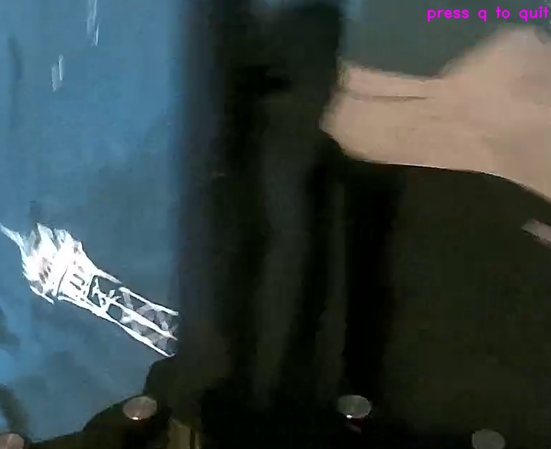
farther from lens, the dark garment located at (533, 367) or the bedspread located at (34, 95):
the bedspread
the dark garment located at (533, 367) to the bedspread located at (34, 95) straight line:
16.1 inches
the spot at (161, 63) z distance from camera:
11.9 inches
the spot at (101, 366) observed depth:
8.7 inches
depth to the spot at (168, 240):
9.5 inches
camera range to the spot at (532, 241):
7.3 inches
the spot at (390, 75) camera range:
9.3 inches
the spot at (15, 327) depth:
10.2 inches
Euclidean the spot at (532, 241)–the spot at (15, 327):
12.5 inches
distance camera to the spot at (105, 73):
12.4 inches
